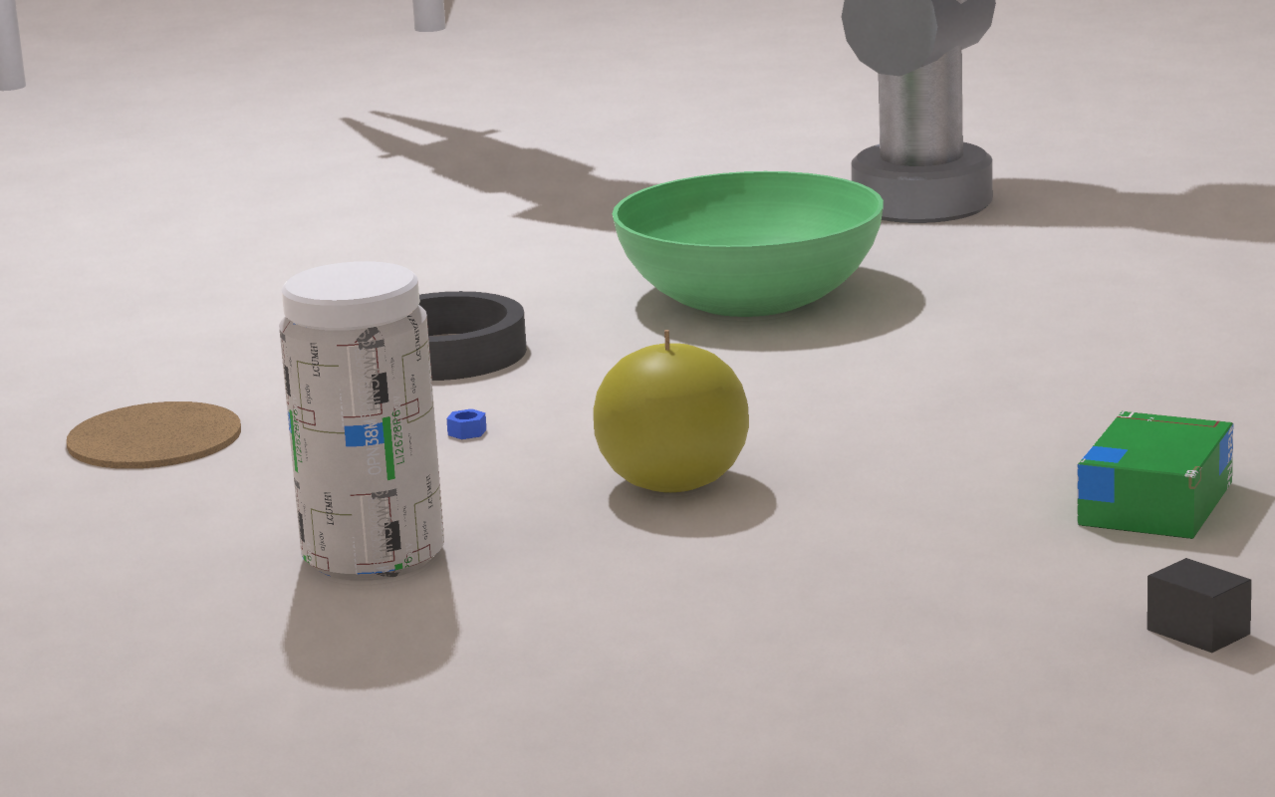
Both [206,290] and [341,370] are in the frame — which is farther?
[206,290]

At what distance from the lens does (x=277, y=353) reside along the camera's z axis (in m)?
1.738

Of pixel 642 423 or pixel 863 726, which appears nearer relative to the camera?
pixel 863 726

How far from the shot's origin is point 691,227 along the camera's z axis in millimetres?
1841

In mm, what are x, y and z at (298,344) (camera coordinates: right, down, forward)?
(-161, -26, 1364)

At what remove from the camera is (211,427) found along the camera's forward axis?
1.607 m

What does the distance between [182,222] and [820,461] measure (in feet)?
2.196

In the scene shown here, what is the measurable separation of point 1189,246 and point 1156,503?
485mm

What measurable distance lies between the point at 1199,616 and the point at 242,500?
515mm

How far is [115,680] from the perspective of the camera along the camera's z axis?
4.286ft

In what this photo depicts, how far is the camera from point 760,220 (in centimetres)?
184.8

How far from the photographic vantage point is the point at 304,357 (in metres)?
1.364

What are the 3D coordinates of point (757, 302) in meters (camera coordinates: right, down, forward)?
(0.072, -0.058, 1.727)

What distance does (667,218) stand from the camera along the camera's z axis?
183.4cm

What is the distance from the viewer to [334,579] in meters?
1.405

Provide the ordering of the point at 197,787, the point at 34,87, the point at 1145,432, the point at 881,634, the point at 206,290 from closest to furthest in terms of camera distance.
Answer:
the point at 197,787, the point at 881,634, the point at 1145,432, the point at 206,290, the point at 34,87

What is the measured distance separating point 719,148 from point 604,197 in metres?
0.146
